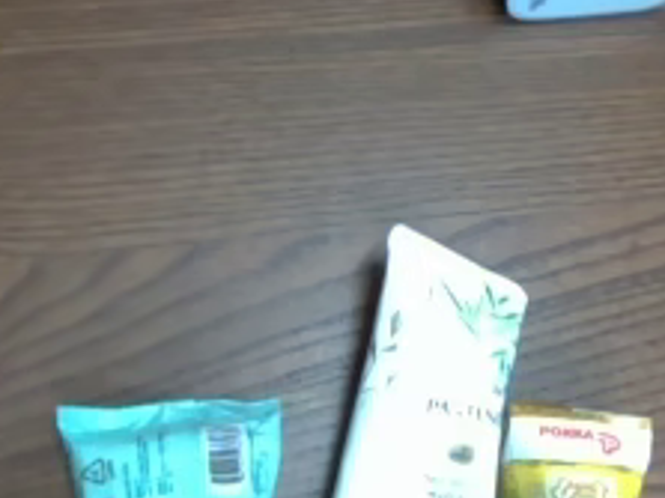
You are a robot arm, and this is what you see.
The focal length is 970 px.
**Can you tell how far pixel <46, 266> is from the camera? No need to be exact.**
0.40 m

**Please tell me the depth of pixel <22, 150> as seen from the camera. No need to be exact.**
0.41 m

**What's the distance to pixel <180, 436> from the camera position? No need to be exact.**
0.37 m

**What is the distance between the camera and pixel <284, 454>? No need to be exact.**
0.39 m

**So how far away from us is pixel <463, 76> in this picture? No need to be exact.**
0.45 m

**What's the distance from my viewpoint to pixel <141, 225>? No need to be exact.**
0.41 m

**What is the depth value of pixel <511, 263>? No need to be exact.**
0.42 m

